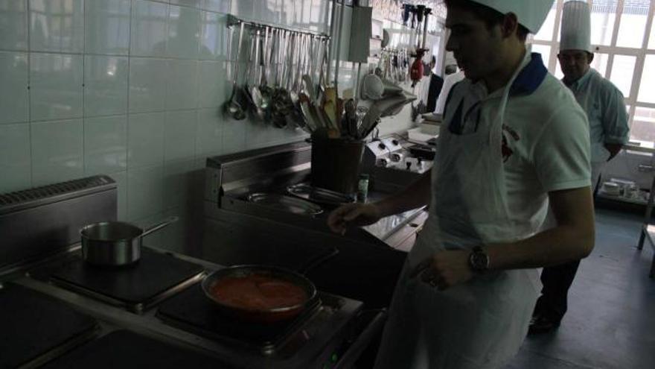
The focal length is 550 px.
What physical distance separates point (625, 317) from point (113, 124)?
2590mm

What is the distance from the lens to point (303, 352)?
90 centimetres

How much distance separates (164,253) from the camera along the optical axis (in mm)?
1252

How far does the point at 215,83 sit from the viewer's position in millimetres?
1610

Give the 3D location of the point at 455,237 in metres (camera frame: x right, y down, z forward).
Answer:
(0.25, 0.10, 1.05)

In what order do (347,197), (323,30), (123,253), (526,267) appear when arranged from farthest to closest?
(323,30) > (347,197) > (123,253) > (526,267)

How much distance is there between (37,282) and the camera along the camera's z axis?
3.47 ft

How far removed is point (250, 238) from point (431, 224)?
0.62 meters

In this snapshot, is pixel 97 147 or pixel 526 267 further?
pixel 97 147

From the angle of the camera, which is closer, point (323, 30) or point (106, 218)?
point (106, 218)

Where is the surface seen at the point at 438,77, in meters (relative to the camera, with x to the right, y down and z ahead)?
(0.79, -0.77, 3.93)

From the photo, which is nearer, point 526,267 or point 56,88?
point 526,267

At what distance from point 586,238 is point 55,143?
3.47 ft

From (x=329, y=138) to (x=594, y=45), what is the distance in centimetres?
424

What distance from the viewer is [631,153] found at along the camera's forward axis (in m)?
4.93

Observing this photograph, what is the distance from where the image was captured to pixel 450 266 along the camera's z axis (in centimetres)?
89

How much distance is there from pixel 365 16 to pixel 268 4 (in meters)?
0.68

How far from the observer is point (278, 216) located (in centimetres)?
150

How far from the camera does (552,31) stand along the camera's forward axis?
17.2 feet

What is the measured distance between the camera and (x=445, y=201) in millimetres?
1070

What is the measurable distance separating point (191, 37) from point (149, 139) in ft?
0.98

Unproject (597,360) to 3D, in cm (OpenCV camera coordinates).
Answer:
(113, 74, 230)

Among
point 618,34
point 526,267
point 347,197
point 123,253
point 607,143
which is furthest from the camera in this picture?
point 618,34
